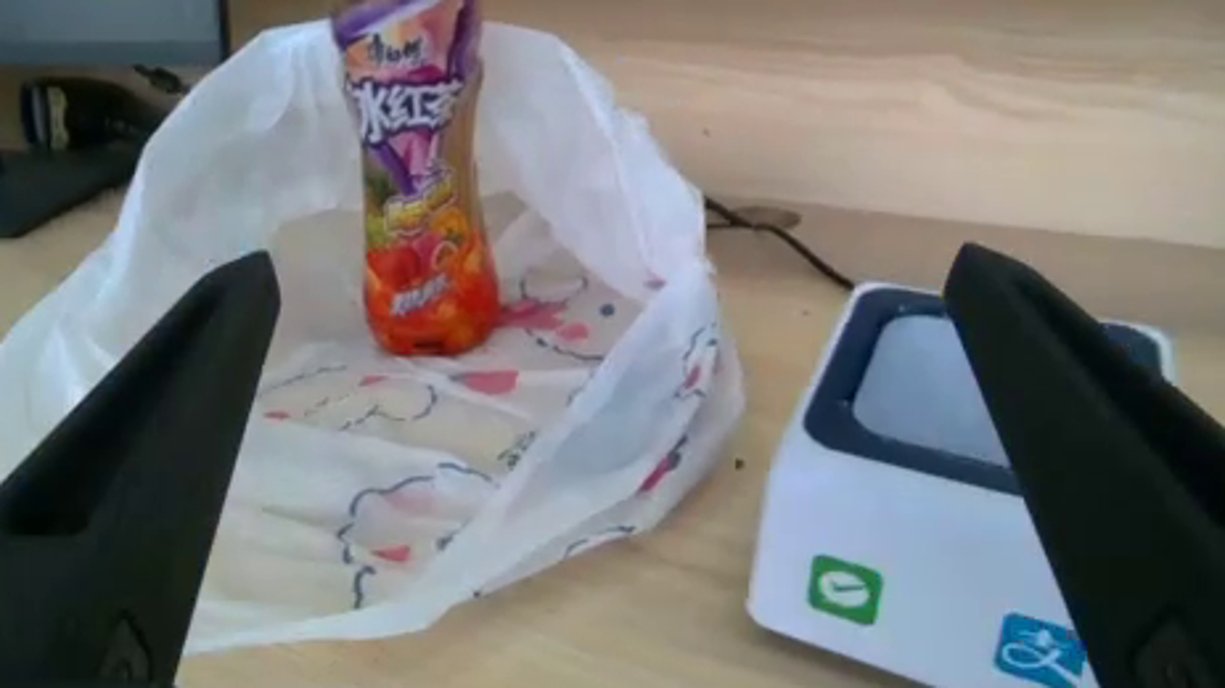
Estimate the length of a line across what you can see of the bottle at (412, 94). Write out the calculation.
True size ≈ 5.6 cm
Edge pixels: (349, 99), (476, 90)
Size in the image = √((476 − 349)² + (99 − 90)²) = 127 px
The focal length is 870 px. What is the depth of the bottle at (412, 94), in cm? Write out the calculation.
Depth = focal length × true size / size in the image = 870 × 5.6 / 127 = 38.4 cm
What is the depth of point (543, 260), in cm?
49.4
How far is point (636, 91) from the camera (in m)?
0.616
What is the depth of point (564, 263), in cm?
48.8
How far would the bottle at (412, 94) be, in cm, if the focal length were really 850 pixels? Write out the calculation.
Depth = focal length × true size / size in the image = 850 × 5.6 / 127 = 37.5 cm
